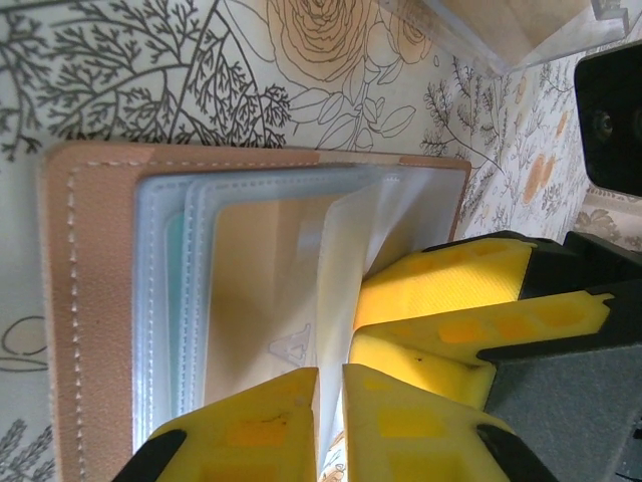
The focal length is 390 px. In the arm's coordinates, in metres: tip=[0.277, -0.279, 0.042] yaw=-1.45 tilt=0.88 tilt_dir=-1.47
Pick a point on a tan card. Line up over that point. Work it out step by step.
Tan card: pixel (252, 291)
Where the gripper would land: (260, 340)
Error right in the image ~ -0.002 m
Error up in the image ~ 0.017 m
Image right, in the arm's axes = (cos(yaw), sin(yaw)) = (cos(-1.45), sin(-1.45)) = (0.121, -0.993)
Image up, in the arm's axes = (-sin(yaw), cos(yaw)) = (0.993, 0.121)
Move = error right * image right + error up * image up = -0.002 * (0.121, -0.993) + 0.017 * (0.993, 0.121) = (0.017, 0.004) m
Goal = tip + move = (0.277, -0.279) + (0.017, 0.004) = (0.294, -0.275) m
Length of the move = sqrt(0.017**2 + 0.004**2) = 0.017 m
Lined up before moving (within 0.02 m)? 0.017 < 0.02, so yes
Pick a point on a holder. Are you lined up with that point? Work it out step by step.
Holder: pixel (95, 302)
Where the gripper would land: (260, 340)
Error right in the image ~ -0.036 m
Error up in the image ~ 0.033 m
Image right, in the arm's axes = (cos(yaw), sin(yaw)) = (cos(-1.45), sin(-1.45)) = (0.121, -0.993)
Image up, in the arm's axes = (-sin(yaw), cos(yaw)) = (0.993, 0.121)
Move = error right * image right + error up * image up = -0.036 * (0.121, -0.993) + 0.033 * (0.993, 0.121) = (0.028, 0.040) m
Goal = tip + move = (0.277, -0.279) + (0.028, 0.040) = (0.305, -0.239) m
Length of the move = sqrt(0.028**2 + 0.040**2) = 0.049 m
Lined up (within 0.02 m)? 0.049 >= 0.02, so no
